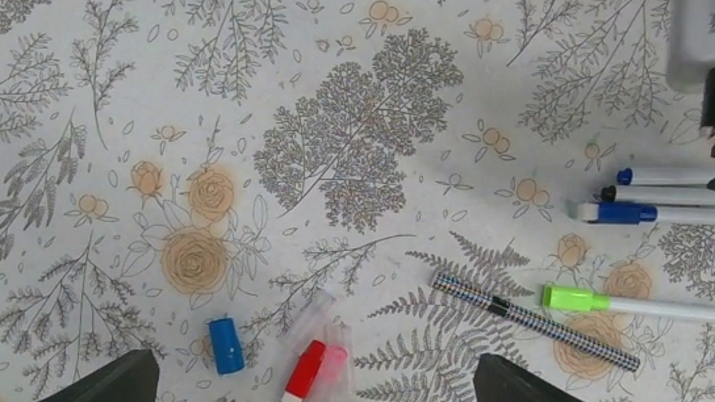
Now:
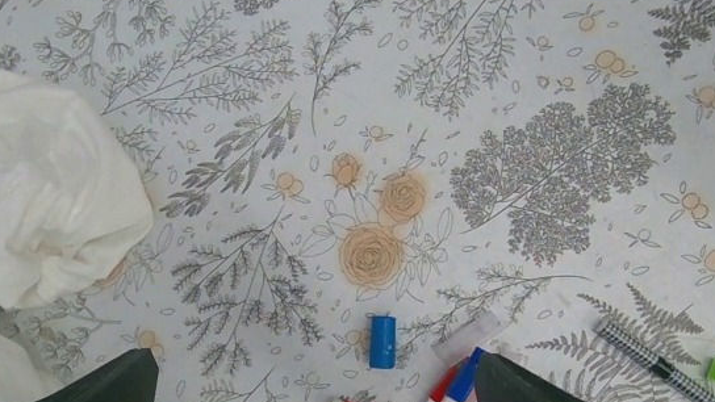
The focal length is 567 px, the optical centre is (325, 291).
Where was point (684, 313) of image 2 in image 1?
[508, 248]
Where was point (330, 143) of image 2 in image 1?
[124, 154]
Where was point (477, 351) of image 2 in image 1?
[325, 332]
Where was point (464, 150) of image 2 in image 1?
[261, 132]
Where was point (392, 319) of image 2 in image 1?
[230, 321]
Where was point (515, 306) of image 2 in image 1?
[349, 278]
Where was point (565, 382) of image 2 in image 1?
[415, 342]
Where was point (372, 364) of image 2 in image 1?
[220, 370]
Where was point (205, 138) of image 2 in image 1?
out of view
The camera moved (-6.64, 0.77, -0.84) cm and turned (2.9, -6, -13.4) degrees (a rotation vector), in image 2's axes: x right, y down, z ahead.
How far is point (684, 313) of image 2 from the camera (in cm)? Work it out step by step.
In image 1: (508, 248)
Lens distortion: small
With the camera's turn undone = (508, 248) rotated by (-2.9, 6, 13.4) degrees = (577, 328)
Shift in x = 577 - 684 = -107 px
Pixels from centre = 577 - 325 = 252 px
Depth = (focal length × move right - pixels from centre × move ahead) / shift = (567 × (-6.64) - 252 × (-0.84)) / (-107) = (-3764.88 - (-211.68)) / (-107) = -3553.2 / (-107) = 33.2 cm
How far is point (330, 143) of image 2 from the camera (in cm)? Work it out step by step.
In image 1: (124, 154)
Lens distortion: small
With the camera's turn undone = (124, 154) rotated by (-2.9, 6, 13.4) degrees = (222, 153)
Shift in x = 222 - 330 = -108 px
Pixels from centre = 222 - 325 = -103 px
Depth = (focal length × move right - pixels from centre × move ahead) / shift = (567 × (-6.64) - (-103) × (-0.84)) / (-108) = (-3764.88 - 86.52) / (-108) = -3851.4 / (-108) = 35.7 cm
